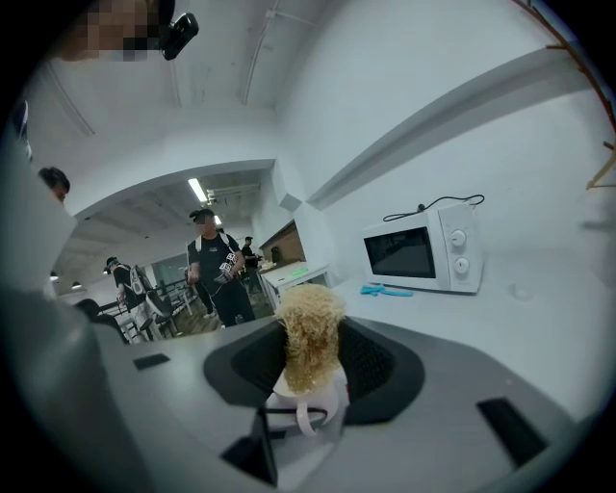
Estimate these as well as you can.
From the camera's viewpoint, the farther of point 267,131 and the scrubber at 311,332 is point 267,131.
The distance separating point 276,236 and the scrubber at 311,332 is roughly 3.59 m.
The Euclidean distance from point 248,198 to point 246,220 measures 0.99 m.
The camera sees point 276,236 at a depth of 3.56 m.
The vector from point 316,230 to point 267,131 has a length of 1.48 m.
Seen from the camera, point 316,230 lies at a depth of 1.64 m.
